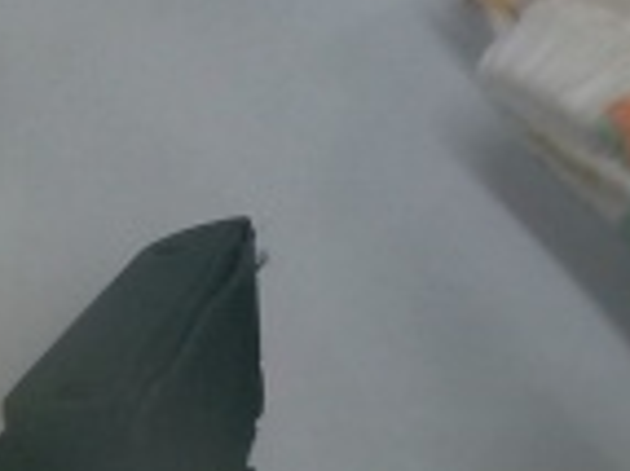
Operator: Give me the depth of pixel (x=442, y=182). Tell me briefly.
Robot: About 179 mm.
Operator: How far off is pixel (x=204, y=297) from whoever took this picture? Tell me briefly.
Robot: 85 mm, roughly.
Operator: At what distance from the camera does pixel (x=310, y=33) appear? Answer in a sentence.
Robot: The camera is 205 mm from pixel (x=310, y=33).
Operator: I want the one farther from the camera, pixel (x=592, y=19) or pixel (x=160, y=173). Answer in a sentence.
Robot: Pixel (x=160, y=173) lies farther out.
